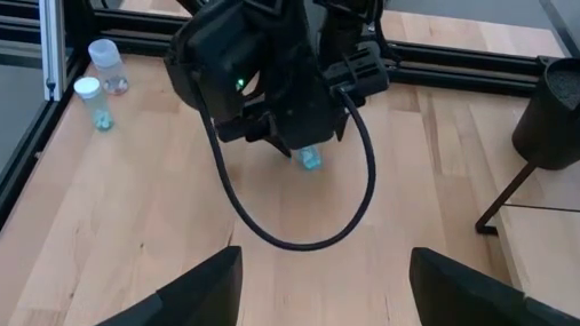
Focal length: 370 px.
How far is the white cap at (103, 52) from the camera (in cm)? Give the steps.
True size: about 3.3 cm
Opposite edges: (99, 40), (108, 66)
Size in pixels = sqrt((108 - 99)^2 + (66 - 40)^2) = 28 px
Distance = focal length * true size / size in pixels = 370 * 3.3 / 28 = 43.6 cm
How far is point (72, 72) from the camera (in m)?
0.507
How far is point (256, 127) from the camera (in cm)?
38.4
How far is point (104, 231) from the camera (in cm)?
38.9
